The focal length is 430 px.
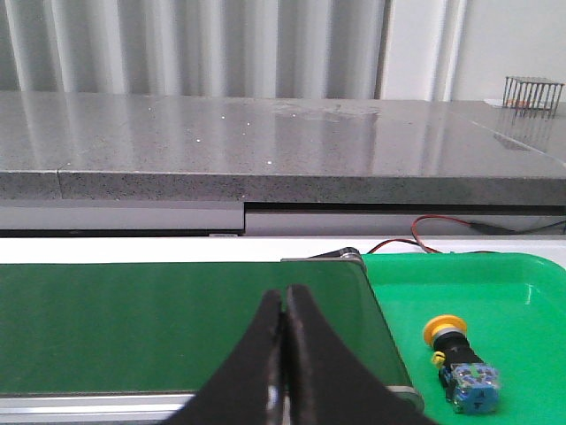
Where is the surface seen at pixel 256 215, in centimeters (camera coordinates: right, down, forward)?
(-3.3, 1.8, 59.8)

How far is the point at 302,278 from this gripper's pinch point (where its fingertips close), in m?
0.266

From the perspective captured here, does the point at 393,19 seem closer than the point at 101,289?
No

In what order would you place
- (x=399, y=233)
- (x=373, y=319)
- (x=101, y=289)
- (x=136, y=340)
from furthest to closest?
(x=399, y=233) → (x=101, y=289) → (x=373, y=319) → (x=136, y=340)

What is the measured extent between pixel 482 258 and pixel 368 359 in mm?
263

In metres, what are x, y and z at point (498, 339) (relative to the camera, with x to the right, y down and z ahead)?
(0.205, 0.129, 0.412)

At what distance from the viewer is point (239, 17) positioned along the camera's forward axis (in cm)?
109.7

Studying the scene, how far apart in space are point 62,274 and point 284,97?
89.5 centimetres

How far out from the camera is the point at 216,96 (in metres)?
1.122

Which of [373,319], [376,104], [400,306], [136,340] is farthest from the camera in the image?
[376,104]

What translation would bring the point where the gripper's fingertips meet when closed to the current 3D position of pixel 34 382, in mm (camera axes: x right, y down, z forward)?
(-153, 78, 152)

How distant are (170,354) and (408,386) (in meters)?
0.155

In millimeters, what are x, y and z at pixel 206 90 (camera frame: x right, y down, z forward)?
(-197, -298, 1169)

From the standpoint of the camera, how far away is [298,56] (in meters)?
1.139

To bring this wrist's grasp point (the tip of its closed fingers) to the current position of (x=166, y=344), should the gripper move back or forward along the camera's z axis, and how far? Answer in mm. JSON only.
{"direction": "forward", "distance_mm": 184}

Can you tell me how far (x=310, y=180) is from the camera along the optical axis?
561 mm

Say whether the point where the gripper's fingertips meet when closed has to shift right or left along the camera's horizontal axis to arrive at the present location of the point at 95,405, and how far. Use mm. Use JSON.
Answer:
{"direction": "left", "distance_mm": 112}

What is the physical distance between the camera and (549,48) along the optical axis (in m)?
1.109

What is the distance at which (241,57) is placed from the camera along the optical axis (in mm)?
1137

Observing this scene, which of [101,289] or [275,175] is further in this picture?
[275,175]

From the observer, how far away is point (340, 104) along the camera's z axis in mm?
1070

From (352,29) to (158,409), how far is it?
1.050m

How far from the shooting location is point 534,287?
48.3cm

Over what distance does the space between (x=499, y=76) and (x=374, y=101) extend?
33.0 cm

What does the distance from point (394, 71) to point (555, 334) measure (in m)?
0.857

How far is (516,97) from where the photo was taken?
3.516ft

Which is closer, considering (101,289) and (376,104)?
(101,289)
